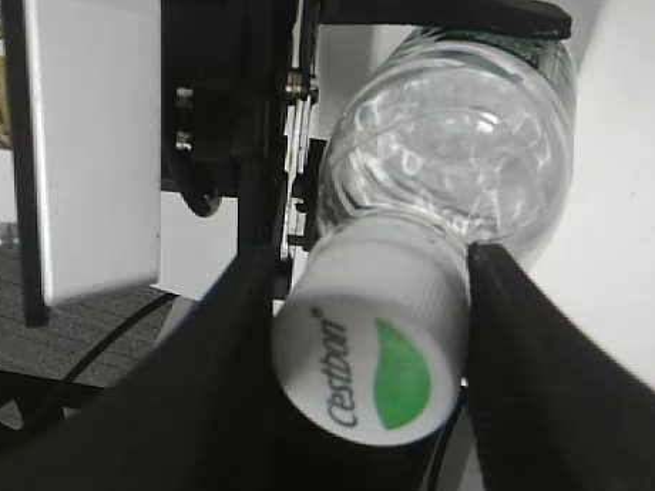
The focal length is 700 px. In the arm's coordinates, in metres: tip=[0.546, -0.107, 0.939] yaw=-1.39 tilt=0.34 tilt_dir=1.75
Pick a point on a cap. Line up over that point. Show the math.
Cap: at (370, 359)
Where the gripper would land: (374, 300)
Error right in the image ≈ 0.004 m
Error up in the image ≈ -0.001 m
Image right, in the arm's axes = (cos(yaw), sin(yaw)) = (cos(-1.39), sin(-1.39)) = (0.180, -0.984)
Image up, in the arm's axes = (-sin(yaw), cos(yaw)) = (0.984, 0.180)
Move = error right · image right + error up · image up = 0.004 · (0.180, -0.984) + (-0.001) · (0.984, 0.180) = (0.000, -0.004) m
Target = tip + move = (0.546, -0.107) + (0.000, -0.004) = (0.546, -0.111) m
Length of the move = √(0.000² + (-0.004)²) = 0.004 m
Already lined up (within 0.02 m)? 0.004 < 0.02, so yes
